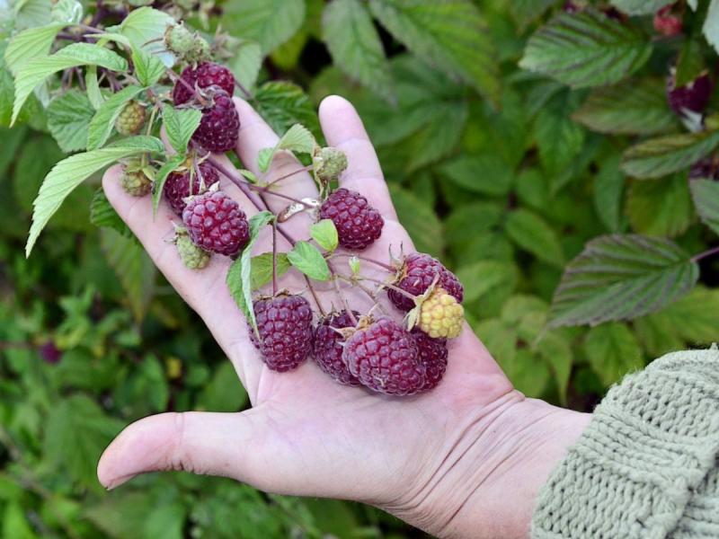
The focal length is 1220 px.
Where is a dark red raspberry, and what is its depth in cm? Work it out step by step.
Pixel: (386, 358)
Edge pixels: (354, 334), (421, 387)
Size in pixels = √((421 - 354)² + (387 - 334)²) = 85 px
Real size ≈ 2.9 cm
Depth = focal length × real size / size in pixels = 1220 × 2.9 / 85 = 41.6 cm
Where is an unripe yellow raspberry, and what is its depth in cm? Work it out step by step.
Pixel: (440, 315)
Edge pixels: (435, 288), (447, 338)
Size in pixels = √((447 - 435)² + (338 - 288)²) = 51 px
Real size ≈ 1.8 cm
Depth = focal length × real size / size in pixels = 1220 × 1.8 / 51 = 43.1 cm
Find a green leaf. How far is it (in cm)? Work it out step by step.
Pixel: (622, 279)
Edge pixels: (552, 301), (690, 260)
Size in pixels = √((690 - 552)² + (301 - 260)²) = 144 px
Real size ≈ 6.0 cm
Depth = focal length × real size / size in pixels = 1220 × 6.0 / 144 = 50.8 cm
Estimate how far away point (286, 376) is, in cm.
43.6
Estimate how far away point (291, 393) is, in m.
0.43
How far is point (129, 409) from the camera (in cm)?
66.4
